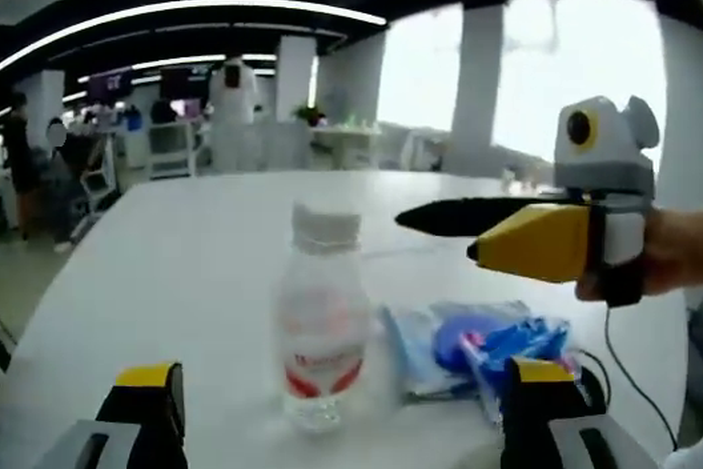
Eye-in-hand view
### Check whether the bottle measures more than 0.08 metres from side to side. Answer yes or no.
no

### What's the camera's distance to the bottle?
0.134 metres

